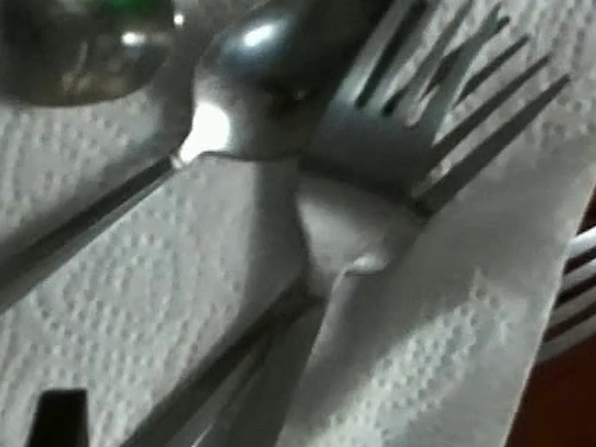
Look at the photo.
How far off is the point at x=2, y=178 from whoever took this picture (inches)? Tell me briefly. Close to 8.5 inches.
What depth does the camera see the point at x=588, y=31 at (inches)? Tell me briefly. About 9.1 inches from the camera.
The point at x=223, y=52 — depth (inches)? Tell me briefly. Maybe 8.3 inches.
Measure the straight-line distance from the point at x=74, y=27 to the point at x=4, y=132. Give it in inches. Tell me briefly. Looks like 1.1 inches.
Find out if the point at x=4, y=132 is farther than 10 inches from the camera No.
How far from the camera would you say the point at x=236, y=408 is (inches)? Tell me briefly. Around 9.1 inches.
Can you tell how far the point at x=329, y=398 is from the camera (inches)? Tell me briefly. That's 9.0 inches.
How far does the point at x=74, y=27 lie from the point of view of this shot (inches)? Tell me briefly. The point at x=74, y=27 sits about 8.2 inches away.
